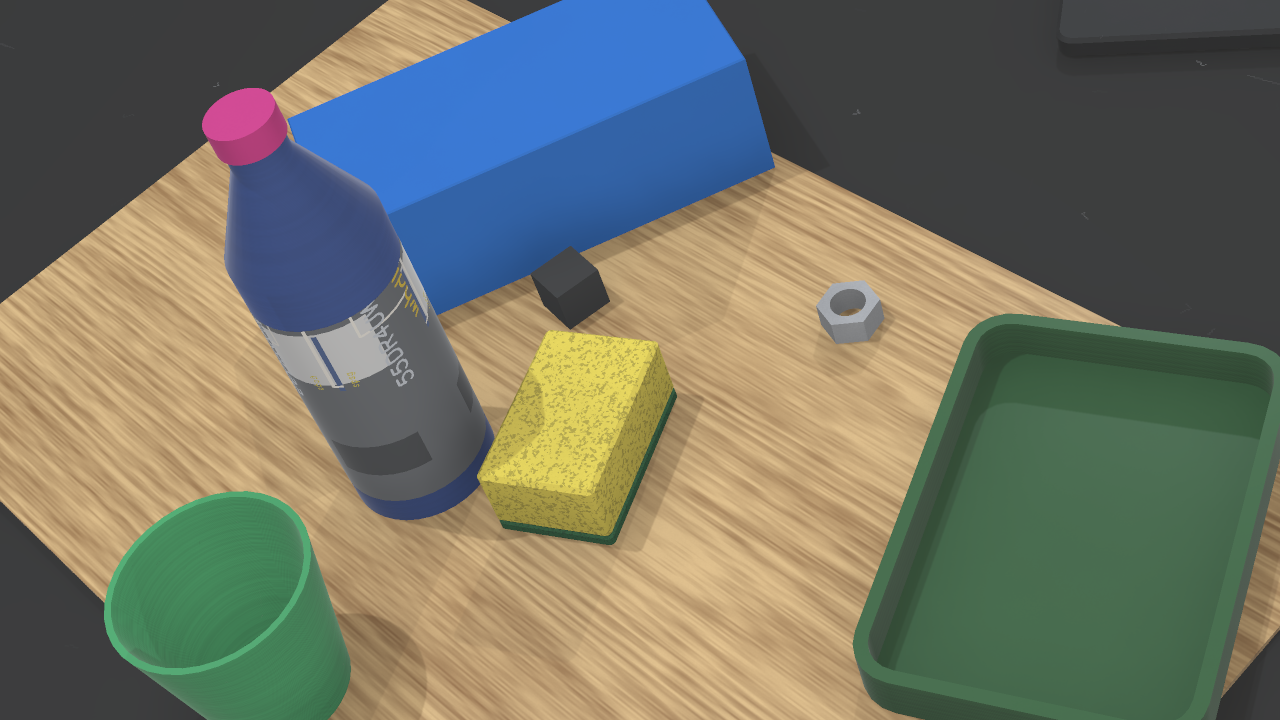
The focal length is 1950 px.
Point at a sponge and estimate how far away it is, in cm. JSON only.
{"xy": [578, 436], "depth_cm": 84.4}
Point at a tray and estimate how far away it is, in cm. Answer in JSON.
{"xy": [1076, 528], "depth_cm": 79.3}
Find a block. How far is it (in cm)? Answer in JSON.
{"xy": [570, 287], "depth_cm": 92.9}
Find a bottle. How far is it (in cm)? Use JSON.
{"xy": [346, 315], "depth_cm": 79.2}
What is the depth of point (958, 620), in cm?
77.8
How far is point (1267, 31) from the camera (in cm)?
94.5
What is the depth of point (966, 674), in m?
0.761
